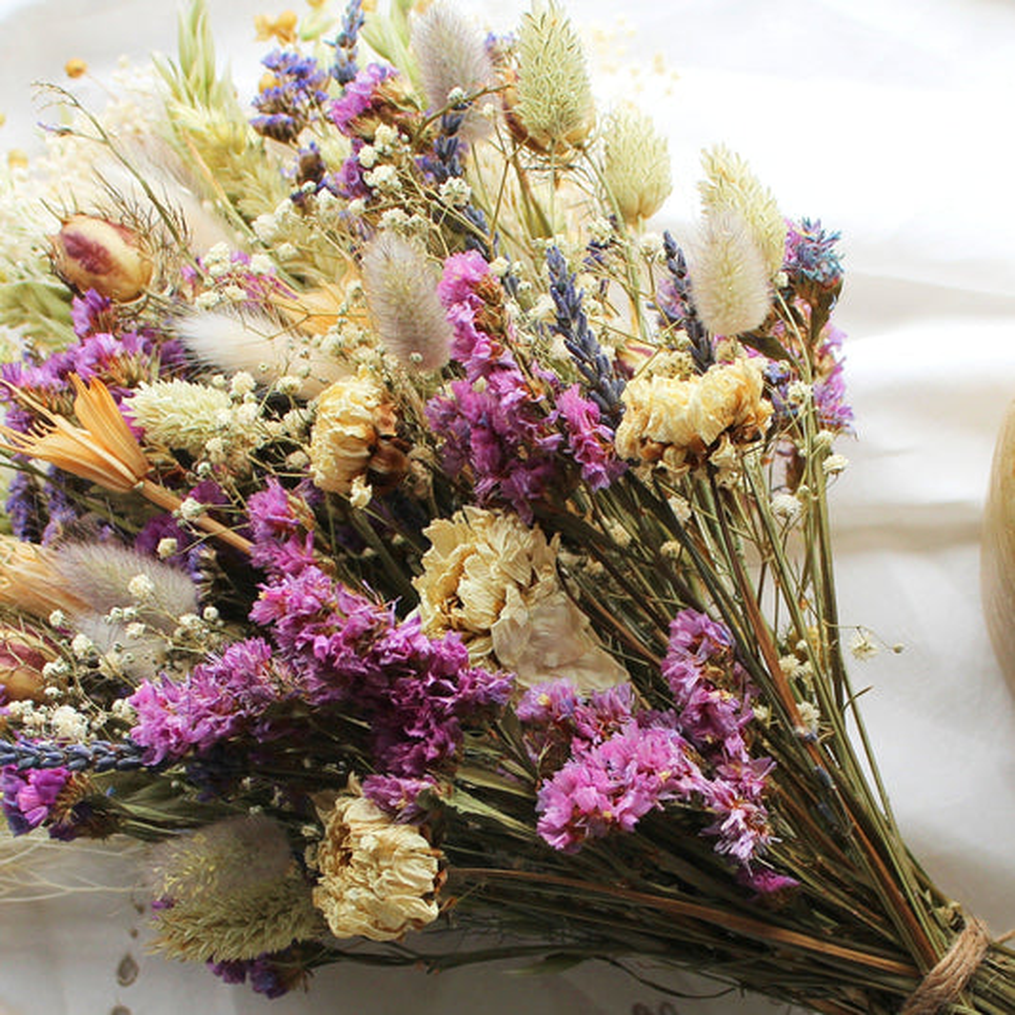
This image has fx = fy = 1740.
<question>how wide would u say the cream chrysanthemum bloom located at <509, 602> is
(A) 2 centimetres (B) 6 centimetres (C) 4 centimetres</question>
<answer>(C)</answer>
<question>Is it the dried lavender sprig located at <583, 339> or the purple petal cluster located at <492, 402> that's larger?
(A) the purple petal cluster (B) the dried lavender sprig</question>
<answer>(A)</answer>
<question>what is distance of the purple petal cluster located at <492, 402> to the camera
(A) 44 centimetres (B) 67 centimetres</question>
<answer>(A)</answer>
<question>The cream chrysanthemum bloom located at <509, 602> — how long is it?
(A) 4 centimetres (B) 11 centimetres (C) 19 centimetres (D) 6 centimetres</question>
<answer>(D)</answer>
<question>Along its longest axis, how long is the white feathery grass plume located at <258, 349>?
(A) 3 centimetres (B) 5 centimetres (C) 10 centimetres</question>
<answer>(B)</answer>
